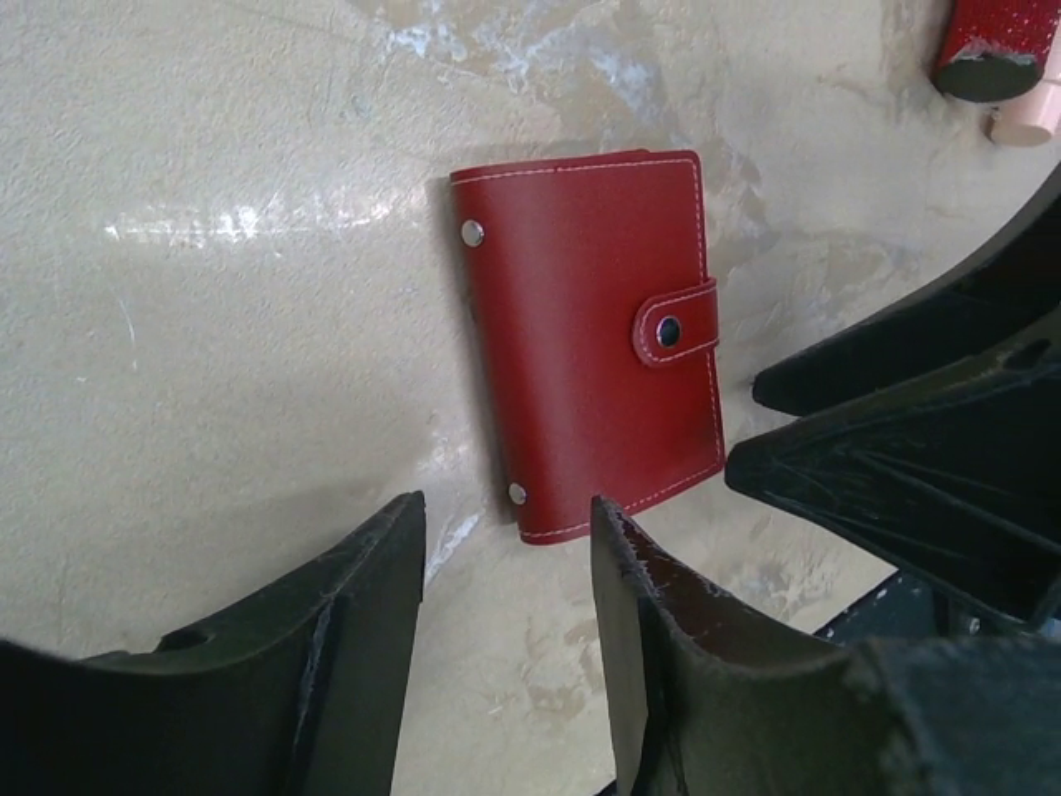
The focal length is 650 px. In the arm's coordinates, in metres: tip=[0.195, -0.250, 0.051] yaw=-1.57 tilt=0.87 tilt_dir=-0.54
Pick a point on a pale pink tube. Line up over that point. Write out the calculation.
Pale pink tube: pixel (1025, 120)
Spot straight below the gripper: (436, 474)
Gap right in the picture ≈ 0.286 m
Gap up in the picture ≈ 0.137 m
Picture right, in the arm's axes = (cos(yaw), sin(yaw)) = (cos(-1.57), sin(-1.57)) = (0.001, -1.000)
Picture up, in the arm's axes = (-sin(yaw), cos(yaw)) = (1.000, 0.001)
Move = gap right · picture right + gap up · picture up = 0.286 · (0.001, -1.000) + 0.137 · (1.000, 0.001) = (0.137, -0.286) m
Target = tip + move = (0.195, -0.250) + (0.137, -0.286) = (0.332, -0.536) m
Length of the move = √(0.137² + (-0.286)²) = 0.317 m
Lined up before the move (within 0.02 m)? 0.317 ≥ 0.02, so no
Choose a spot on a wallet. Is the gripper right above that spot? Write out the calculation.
Wallet: pixel (594, 302)
Spot straight below the gripper: (436, 474)
Gap right in the picture ≈ 0.039 m
Gap up in the picture ≈ 0.048 m
Picture right, in the arm's axes = (cos(yaw), sin(yaw)) = (cos(-1.57), sin(-1.57)) = (0.001, -1.000)
Picture up, in the arm's axes = (-sin(yaw), cos(yaw)) = (1.000, 0.001)
Move = gap right · picture right + gap up · picture up = 0.039 · (0.001, -1.000) + 0.048 · (1.000, 0.001) = (0.048, -0.039) m
Target = tip + move = (0.195, -0.250) + (0.048, -0.039) = (0.243, -0.289) m
Length of the move = √(0.048² + (-0.039)²) = 0.062 m
Lined up (within 0.02 m)? 0.062 ≥ 0.02, so no
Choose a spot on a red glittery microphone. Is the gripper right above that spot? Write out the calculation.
Red glittery microphone: pixel (997, 45)
Spot straight below the gripper: (436, 474)
Gap right in the picture ≈ 0.229 m
Gap up in the picture ≈ 0.154 m
Picture right, in the arm's axes = (cos(yaw), sin(yaw)) = (cos(-1.57), sin(-1.57)) = (0.001, -1.000)
Picture up, in the arm's axes = (-sin(yaw), cos(yaw)) = (1.000, 0.001)
Move = gap right · picture right + gap up · picture up = 0.229 · (0.001, -1.000) + 0.154 · (1.000, 0.001) = (0.154, -0.229) m
Target = tip + move = (0.195, -0.250) + (0.154, -0.229) = (0.349, -0.479) m
Length of the move = √(0.154² + (-0.229)²) = 0.276 m
Lined up (within 0.02 m)? 0.276 ≥ 0.02, so no
